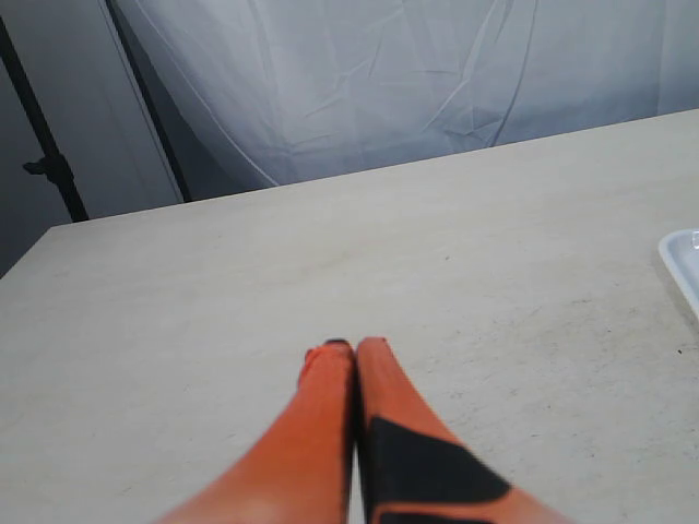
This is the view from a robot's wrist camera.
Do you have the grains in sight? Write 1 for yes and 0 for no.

0

The surface at x=213, y=255 closer than 100 cm to the lens? Write 1 for yes and 0 for no.

1

Give the 3D distance separating the surface at x=283, y=477 and the tray at x=683, y=263. I need it in cm.

45.9

